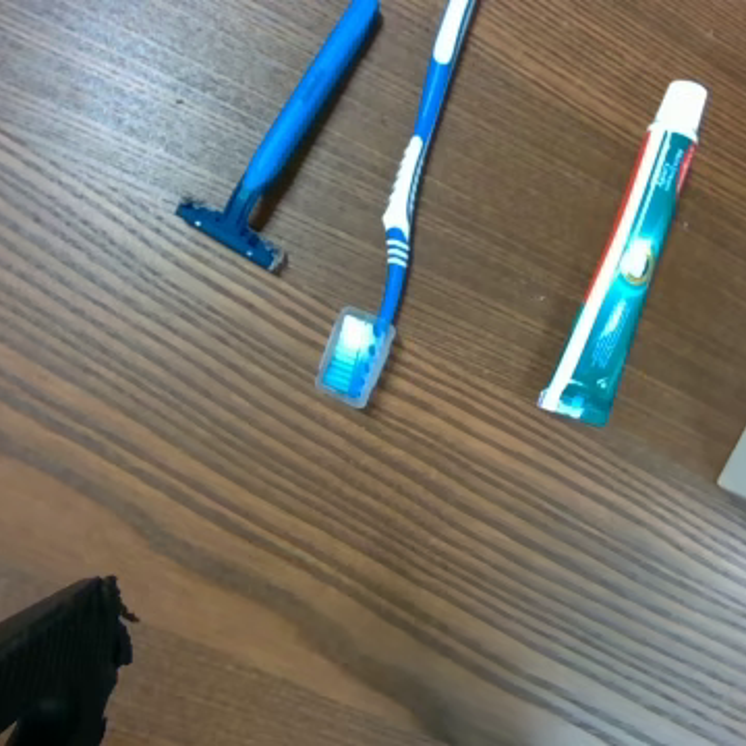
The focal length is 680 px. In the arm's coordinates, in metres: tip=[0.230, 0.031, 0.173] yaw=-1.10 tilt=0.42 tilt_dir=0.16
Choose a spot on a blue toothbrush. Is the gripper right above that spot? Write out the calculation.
Blue toothbrush: at (361, 334)
Going straight down, the gripper lands at: (384, 430)
Error right in the picture ≈ -0.010 m
Error up in the picture ≈ 0.040 m
Picture right, in the arm's axes = (cos(yaw), sin(yaw)) = (cos(-1.10), sin(-1.10)) = (0.454, -0.891)
Picture up, in the arm's axes = (-sin(yaw), cos(yaw)) = (0.891, 0.454)
Move = error right × picture right + error up × picture up = -0.010 × (0.454, -0.891) + 0.040 × (0.891, 0.454) = (0.031, 0.027) m
New position = tip + move = (0.230, 0.031) + (0.031, 0.027) = (0.261, 0.058) m
Distance to move = √(0.031² + 0.027²) = 0.041 m
Lined up (within 0.02 m)? 0.041 ≥ 0.02, so no
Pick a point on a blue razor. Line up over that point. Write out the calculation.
Blue razor: at (224, 224)
Going straight down, the gripper lands at: (384, 430)
Error right in the picture ≈ -0.062 m
Error up in the picture ≈ 0.081 m
Picture right, in the arm's axes = (cos(yaw), sin(yaw)) = (cos(-1.10), sin(-1.10)) = (0.454, -0.891)
Picture up, in the arm's axes = (-sin(yaw), cos(yaw)) = (0.891, 0.454)
Move = error right × picture right + error up × picture up = -0.062 × (0.454, -0.891) + 0.081 × (0.891, 0.454) = (0.044, 0.092) m
New position = tip + move = (0.230, 0.031) + (0.044, 0.092) = (0.274, 0.123) m
Distance to move = √(0.044² + 0.092²) = 0.102 m
Lined up before moving (within 0.02 m)? 0.102 ≥ 0.02, so no
